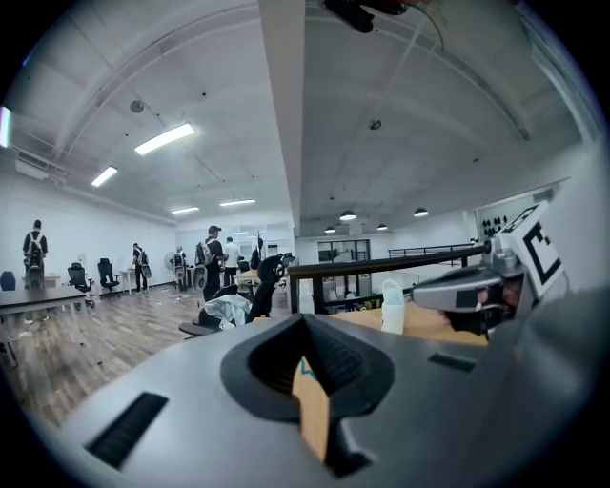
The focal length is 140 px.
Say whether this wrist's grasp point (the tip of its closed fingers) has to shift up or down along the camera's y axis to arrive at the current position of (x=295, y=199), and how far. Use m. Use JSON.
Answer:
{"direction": "up", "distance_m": 0.905}

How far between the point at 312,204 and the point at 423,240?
5.487 meters

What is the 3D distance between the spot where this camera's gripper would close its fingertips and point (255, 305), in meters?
0.796

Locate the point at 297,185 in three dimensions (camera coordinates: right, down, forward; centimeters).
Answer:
(-9.5, -91.9, 220.6)

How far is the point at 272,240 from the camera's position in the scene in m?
5.352

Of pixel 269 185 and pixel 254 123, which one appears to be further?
pixel 269 185

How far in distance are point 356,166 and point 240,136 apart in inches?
125.95

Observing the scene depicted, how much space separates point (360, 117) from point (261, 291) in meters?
3.304

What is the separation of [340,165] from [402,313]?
423.3 cm

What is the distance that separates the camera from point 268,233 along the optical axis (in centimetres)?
536.7

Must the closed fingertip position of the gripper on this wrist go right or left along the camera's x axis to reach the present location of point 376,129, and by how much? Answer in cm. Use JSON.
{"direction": "right", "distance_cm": 110.7}

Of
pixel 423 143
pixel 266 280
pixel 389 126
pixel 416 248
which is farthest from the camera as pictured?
pixel 416 248

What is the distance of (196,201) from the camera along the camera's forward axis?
15.752 ft

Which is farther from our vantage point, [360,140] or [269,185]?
[269,185]

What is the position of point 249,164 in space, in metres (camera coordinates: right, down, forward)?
(-1.540, -2.217, 3.627)

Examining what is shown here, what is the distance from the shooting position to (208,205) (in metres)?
4.984

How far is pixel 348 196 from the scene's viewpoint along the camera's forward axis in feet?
19.432

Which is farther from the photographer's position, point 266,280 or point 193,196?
point 193,196

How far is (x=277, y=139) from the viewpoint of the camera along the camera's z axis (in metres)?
2.862

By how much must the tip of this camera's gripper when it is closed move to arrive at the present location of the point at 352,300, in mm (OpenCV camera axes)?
(303, 321, 752)

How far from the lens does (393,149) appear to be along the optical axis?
9.766ft

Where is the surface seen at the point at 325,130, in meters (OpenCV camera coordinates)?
(0.448, -2.331, 2.508)

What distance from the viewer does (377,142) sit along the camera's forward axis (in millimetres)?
2801

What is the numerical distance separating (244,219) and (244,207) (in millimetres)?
482

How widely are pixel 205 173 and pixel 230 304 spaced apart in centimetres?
433.4

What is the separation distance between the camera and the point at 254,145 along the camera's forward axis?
292.1 centimetres

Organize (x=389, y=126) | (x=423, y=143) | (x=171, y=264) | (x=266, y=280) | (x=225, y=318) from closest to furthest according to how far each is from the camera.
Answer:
1. (x=266, y=280)
2. (x=225, y=318)
3. (x=389, y=126)
4. (x=423, y=143)
5. (x=171, y=264)
